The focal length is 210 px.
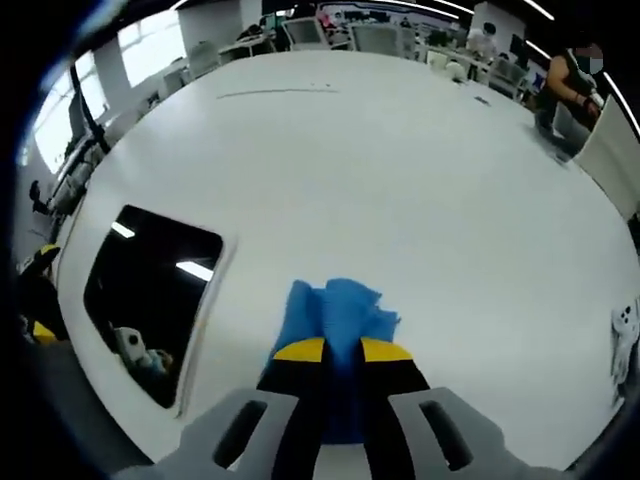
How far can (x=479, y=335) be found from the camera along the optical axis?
0.12m

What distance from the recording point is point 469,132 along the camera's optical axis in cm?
25.8

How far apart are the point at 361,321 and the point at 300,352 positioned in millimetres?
38

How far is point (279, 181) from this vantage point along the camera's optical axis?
0.19m

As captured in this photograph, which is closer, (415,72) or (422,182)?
(422,182)

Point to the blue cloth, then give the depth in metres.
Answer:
(340, 312), 0.110 metres

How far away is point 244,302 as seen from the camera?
0.14m

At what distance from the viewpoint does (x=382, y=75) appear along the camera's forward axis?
0.39 metres

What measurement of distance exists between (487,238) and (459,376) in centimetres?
12.5

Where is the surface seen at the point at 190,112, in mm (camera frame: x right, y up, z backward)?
(-324, 301, -326)

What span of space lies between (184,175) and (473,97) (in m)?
0.70

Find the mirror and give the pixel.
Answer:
(150, 285)

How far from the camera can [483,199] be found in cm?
18.3

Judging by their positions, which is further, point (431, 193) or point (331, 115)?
point (331, 115)

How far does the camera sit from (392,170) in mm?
198

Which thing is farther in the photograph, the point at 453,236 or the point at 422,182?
the point at 422,182

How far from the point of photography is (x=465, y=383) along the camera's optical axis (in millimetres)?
102

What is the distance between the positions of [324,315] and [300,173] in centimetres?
14.0

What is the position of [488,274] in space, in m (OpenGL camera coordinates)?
(0.131, -0.025, -0.142)
